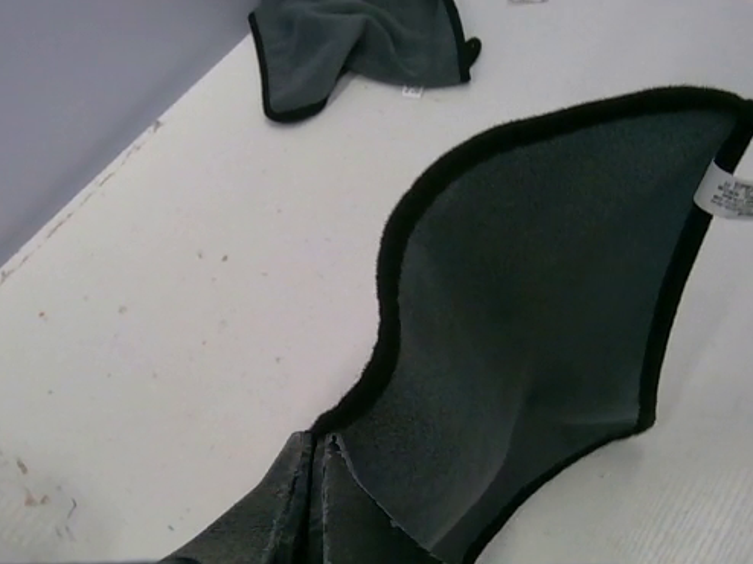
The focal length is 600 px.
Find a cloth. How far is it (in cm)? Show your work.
Position in the image: (387, 26)
Opposite edges: (258, 55), (457, 9)
Apparent size = sqrt((457 - 258)**2 + (55 - 9)**2) = 204 px
Real size ~ 22.6 cm
Depth = focal length * real size / apparent size = 600 * 22.6 / 204 = 66.5 cm
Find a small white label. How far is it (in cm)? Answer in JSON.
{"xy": [729, 197], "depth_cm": 24.6}
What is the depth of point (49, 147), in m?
0.623
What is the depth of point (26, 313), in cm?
58.0
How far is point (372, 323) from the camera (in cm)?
50.8
